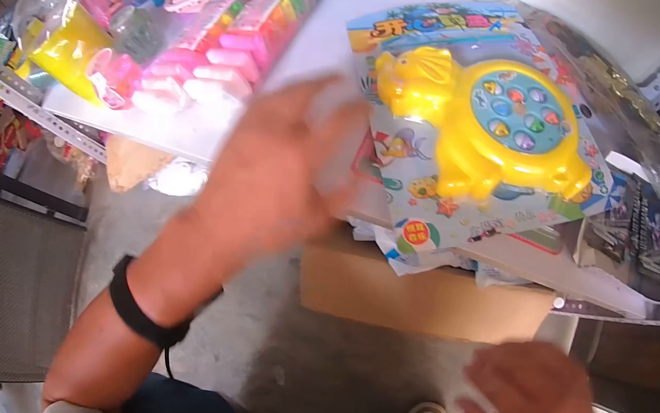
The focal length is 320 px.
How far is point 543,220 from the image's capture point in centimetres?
25.5

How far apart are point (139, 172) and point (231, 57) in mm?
509

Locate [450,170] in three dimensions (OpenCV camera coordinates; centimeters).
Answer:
(11.1, -3.4, 27.8)

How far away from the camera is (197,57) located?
34.5cm

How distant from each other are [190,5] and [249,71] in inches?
8.14

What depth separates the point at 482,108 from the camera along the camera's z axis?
279 mm

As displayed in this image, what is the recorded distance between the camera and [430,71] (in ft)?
0.975

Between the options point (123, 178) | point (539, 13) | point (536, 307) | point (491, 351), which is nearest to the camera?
point (491, 351)

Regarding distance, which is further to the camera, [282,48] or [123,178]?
[123,178]

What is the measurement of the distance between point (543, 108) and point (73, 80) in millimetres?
623

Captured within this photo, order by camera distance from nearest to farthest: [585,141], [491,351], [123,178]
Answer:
[491,351] < [585,141] < [123,178]

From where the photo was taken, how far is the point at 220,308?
2.088 feet

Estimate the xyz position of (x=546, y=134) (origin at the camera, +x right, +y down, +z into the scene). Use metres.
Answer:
(0.213, -0.074, 0.256)

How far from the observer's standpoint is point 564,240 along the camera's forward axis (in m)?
0.281

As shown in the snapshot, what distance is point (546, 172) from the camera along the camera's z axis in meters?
0.254

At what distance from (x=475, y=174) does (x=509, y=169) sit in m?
0.036

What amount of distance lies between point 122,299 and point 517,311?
554mm

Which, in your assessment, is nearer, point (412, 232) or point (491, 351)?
point (491, 351)

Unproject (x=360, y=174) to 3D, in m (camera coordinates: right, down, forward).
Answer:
(0.030, -0.032, 0.320)

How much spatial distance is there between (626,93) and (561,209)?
0.267 m

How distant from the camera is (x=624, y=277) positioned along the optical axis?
258 millimetres

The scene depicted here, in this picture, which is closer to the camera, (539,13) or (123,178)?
(539,13)

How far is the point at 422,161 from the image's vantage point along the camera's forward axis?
0.305 meters
